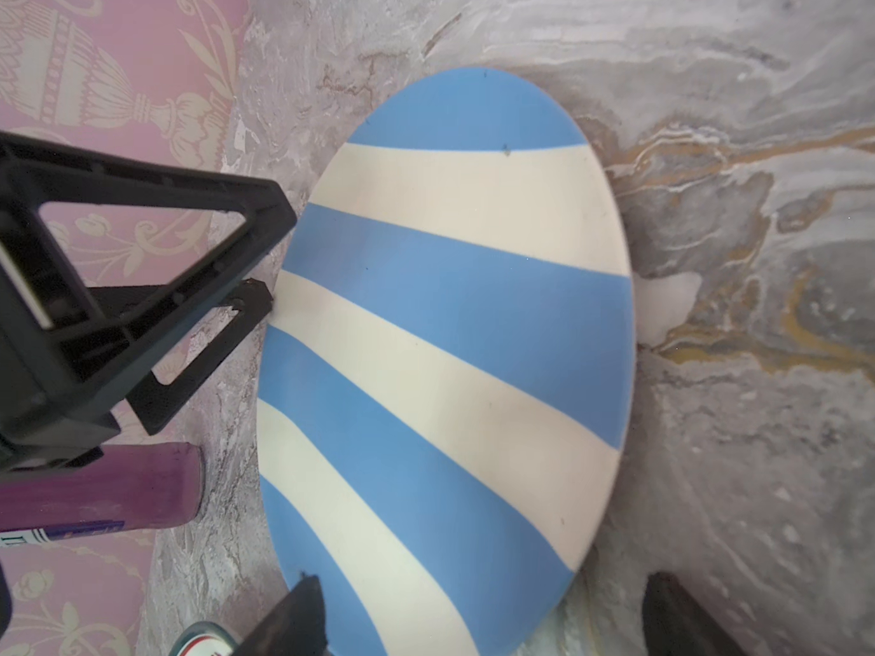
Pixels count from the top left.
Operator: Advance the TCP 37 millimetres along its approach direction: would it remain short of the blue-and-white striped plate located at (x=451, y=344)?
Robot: Yes
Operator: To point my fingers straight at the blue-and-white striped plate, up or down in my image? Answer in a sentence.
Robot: Seen from the hand camera, aiming at the blue-and-white striped plate calls for a shift up.
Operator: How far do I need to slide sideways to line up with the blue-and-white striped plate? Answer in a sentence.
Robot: Relative to the jaws, the side-to-side position of the blue-and-white striped plate is 9 millimetres to the left.
